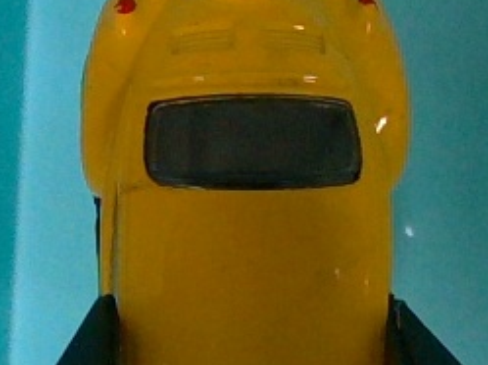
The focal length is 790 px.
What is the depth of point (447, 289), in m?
0.190
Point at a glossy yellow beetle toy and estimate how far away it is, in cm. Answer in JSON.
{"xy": [245, 91], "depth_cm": 9.2}
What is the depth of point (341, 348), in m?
0.091
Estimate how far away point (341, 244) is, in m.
0.091
